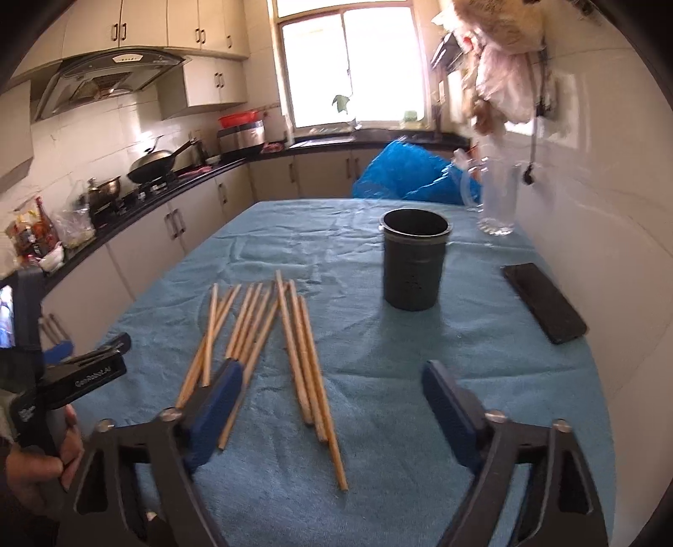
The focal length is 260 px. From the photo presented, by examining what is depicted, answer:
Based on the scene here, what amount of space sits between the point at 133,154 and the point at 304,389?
1.822m

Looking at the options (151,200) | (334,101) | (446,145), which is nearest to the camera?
(151,200)

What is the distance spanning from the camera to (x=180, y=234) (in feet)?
3.642

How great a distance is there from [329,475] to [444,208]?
1.911 ft

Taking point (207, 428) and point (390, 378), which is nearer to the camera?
point (207, 428)

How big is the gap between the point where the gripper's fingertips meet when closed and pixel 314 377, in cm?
11.2

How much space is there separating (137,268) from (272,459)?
1.089 meters

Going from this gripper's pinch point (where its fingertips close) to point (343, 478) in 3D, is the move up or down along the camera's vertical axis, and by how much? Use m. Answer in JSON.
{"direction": "down", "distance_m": 0.101}

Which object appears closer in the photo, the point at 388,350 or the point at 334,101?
the point at 388,350

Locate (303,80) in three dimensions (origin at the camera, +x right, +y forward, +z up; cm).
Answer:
(-23.4, 163.5, 177.9)

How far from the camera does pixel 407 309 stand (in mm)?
298

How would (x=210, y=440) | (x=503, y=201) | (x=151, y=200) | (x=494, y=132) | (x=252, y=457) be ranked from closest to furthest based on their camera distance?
(x=210, y=440), (x=252, y=457), (x=503, y=201), (x=494, y=132), (x=151, y=200)

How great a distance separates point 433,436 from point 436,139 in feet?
5.604

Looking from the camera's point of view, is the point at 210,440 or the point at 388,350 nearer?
the point at 210,440

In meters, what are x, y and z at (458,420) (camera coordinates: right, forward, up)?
(0.041, 0.069, -0.042)

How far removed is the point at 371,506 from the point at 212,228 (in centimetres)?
149.3

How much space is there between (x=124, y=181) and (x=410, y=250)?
174.0 centimetres

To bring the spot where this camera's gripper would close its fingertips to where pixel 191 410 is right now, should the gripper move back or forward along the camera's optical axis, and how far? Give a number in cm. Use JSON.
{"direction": "back", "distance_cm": 5.7}

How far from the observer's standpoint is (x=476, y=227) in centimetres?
46.3

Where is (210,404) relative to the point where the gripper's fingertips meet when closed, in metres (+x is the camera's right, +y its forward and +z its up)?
(-0.044, -0.051, -0.004)

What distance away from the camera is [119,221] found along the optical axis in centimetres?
77.4

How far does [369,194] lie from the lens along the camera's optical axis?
800 mm

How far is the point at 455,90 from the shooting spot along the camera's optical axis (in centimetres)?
111.2

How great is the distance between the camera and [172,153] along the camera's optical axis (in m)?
1.077

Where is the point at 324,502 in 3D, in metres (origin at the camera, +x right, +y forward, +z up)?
(-0.005, 0.141, -0.153)

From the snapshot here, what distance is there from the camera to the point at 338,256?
0.416 m

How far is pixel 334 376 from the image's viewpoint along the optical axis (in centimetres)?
23.6
